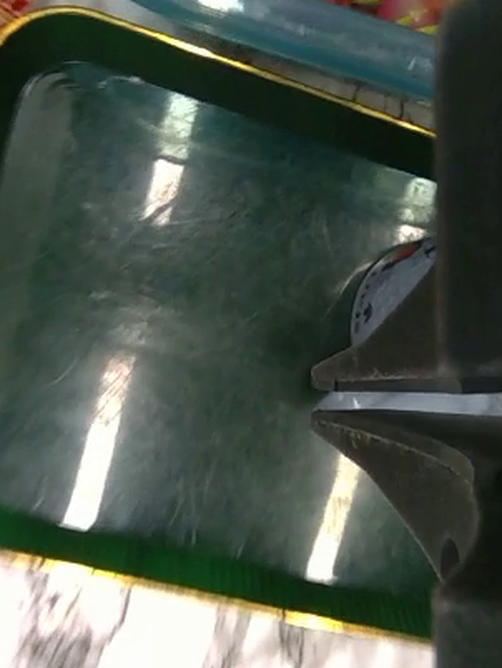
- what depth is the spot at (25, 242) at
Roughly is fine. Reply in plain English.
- The spot at (25, 242) is at a depth of 9 inches.
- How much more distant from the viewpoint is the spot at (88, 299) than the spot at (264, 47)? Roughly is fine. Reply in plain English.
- The spot at (88, 299) sits deeper in the scene than the spot at (264, 47), by 3 inches.
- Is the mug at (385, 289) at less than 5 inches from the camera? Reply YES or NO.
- NO
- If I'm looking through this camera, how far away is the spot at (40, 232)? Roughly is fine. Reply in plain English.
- Measured from the camera, the spot at (40, 232) is 9 inches away.
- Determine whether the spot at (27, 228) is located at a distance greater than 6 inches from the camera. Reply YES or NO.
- YES
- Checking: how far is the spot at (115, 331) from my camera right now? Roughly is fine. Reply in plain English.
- From the viewpoint of this photo, the spot at (115, 331) is 9 inches away.
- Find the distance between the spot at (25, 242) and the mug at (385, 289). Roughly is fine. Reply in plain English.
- The spot at (25, 242) and the mug at (385, 289) sit about 5 inches from each other.
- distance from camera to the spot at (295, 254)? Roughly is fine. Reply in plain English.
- Along the camera's viewing axis, the spot at (295, 254) is 10 inches out.
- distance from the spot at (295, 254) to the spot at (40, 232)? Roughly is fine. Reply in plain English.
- Straight-line distance, the spot at (295, 254) to the spot at (40, 232): 4 inches.
